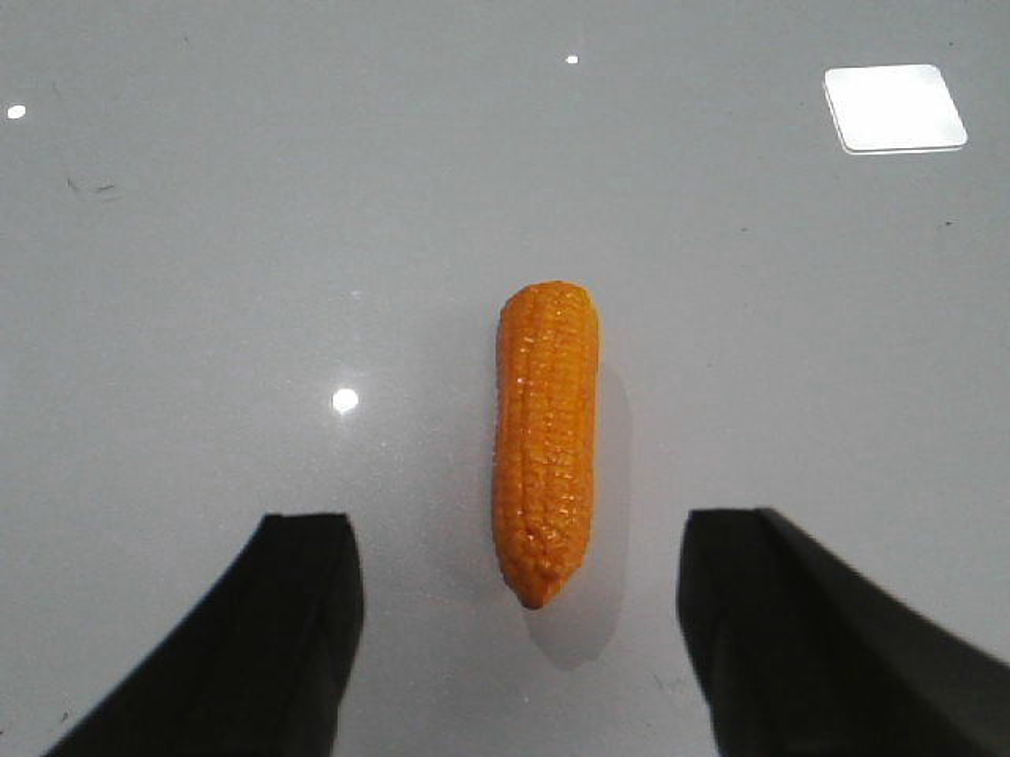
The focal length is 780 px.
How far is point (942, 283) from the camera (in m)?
0.368
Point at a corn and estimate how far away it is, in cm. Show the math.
Location: (548, 440)
Opposite edges: (539, 608), (550, 281)
Span in the image = √((550 − 539)² + (608 − 281)²) = 327 px
Actual span ≈ 13.3 cm
Distance = focal length × actual span / span in the image = 780 × 13.3 / 327 = 31.7 cm
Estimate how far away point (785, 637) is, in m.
0.085
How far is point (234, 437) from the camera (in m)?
0.350
